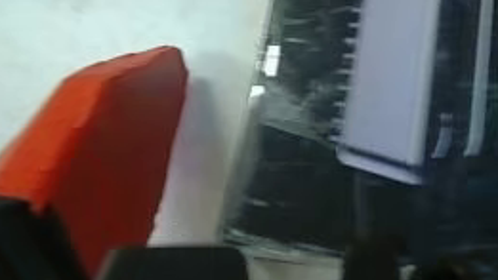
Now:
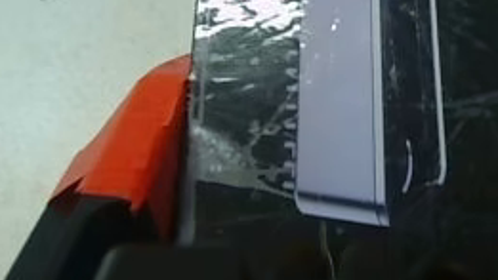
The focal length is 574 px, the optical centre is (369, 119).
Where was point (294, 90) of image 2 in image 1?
moved
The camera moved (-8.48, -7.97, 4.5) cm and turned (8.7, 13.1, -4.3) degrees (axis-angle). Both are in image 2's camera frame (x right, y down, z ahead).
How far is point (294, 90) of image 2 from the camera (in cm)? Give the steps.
In image 1: it moved, so can't triangulate
Estimated depth: about 10.1 cm
